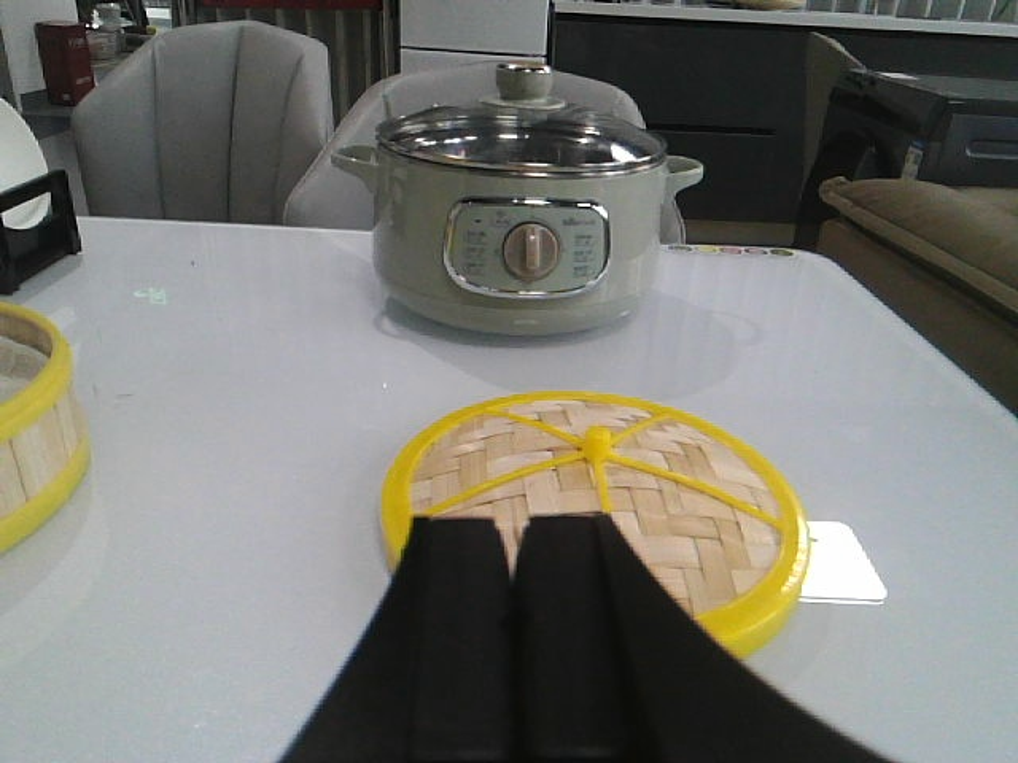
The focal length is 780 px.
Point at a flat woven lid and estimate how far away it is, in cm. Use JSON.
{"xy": [637, 477], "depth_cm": 39.5}
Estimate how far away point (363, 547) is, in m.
0.397
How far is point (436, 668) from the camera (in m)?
0.081
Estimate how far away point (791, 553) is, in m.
0.373
